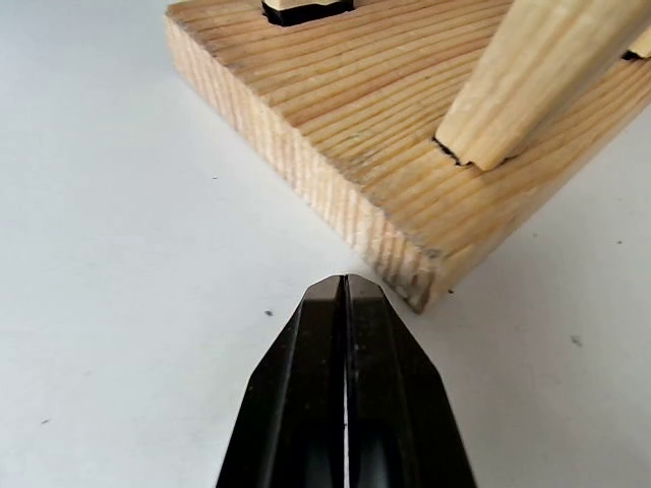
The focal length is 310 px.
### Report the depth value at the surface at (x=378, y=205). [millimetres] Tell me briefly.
Looks like 91 millimetres.

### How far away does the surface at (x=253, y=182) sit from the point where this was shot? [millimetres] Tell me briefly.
I'd estimate 121 millimetres.

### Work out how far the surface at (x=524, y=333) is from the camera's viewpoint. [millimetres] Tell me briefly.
Looks like 101 millimetres.

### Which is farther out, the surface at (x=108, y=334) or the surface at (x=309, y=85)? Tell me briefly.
Looks like the surface at (x=309, y=85).

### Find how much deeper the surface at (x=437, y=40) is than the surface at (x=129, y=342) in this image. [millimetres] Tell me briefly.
About 53 millimetres further away.

